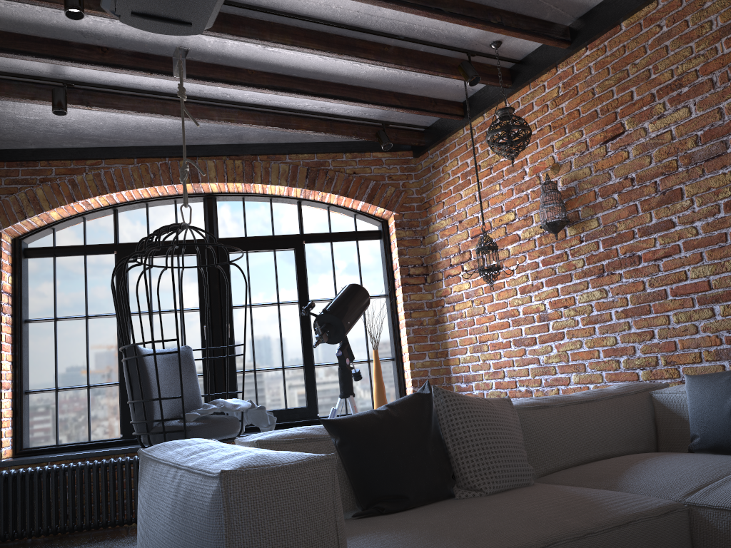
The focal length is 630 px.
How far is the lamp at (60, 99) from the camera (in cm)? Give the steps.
Edge pixels: (59, 85), (59, 115)
Real size ~ 17.7 cm
Apparent size = 115 - 85 = 30 px
Distance from the camera = focal length * real size / apparent size = 630 * 17.7 / 30 = 371.7 cm
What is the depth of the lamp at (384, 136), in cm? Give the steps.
Edge pixels: (383, 124), (387, 151)
Real size ~ 21.0 cm
Apparent size = sqrt((387 - 383)**2 + (151 - 124)**2) = 27 px
Distance from the camera = focal length * real size / apparent size = 630 * 21.0 / 27 = 490.0 cm
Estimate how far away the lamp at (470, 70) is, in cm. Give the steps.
Edge pixels: (463, 60), (474, 85)
Real size ~ 16.9 cm
Apparent size = sqrt((474 - 463)**2 + (85 - 60)**2) = 27 px
Distance from the camera = focal length * real size / apparent size = 630 * 16.9 / 27 = 394.3 cm
